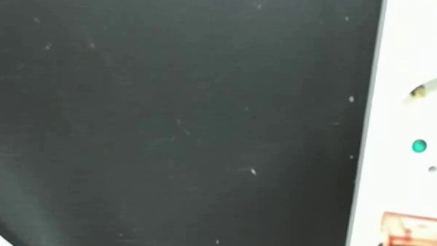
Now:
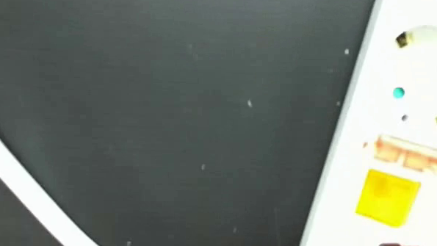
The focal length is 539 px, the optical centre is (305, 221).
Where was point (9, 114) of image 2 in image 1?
[12, 217]
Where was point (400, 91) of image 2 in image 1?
[421, 144]
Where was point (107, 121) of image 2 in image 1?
[109, 209]
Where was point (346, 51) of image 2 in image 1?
[350, 99]
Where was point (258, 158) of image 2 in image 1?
[275, 225]
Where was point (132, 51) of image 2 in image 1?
[117, 135]
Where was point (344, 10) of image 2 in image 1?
[343, 49]
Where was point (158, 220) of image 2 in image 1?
out of view
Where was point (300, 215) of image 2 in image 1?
out of view
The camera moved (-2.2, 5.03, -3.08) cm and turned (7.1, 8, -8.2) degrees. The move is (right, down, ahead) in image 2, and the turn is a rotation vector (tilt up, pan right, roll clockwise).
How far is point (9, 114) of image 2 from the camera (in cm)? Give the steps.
Same point in image 1: (12, 217)
Lens distortion: small
Without the rotation = (12, 217) rotated by (-7.1, -8, 8.2) degrees = (-96, 235)
Shift in y = 235 − 114 = 121 px
Pixels from centre = 235 − 221 = 14 px
Depth = (focal length × move down − pixels from centre × move ahead) ÷ shift = (539 × 5.03 − 14 × (-3.08)) ÷ 121 = (2711.17 − (-43.12)) ÷ 121 = 2754.29 ÷ 121 = 22.8 cm
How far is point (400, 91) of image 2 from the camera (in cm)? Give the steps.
Same point in image 1: (421, 144)
Lens distortion: small
Without the rotation = (421, 144) rotated by (-7.1, -8, 8.2) degrees = (348, 224)
Shift in y = 224 − 91 = 133 px
Pixels from centre = 224 − 221 = 3 px
Depth = (focal length × move down − pixels from centre × move ahead) ÷ shift = (539 × 5.03 − 3 × (-3.08)) ÷ 133 = (2711.17 − (-9.24)) ÷ 133 = 2720.41 ÷ 133 = 20.5 cm
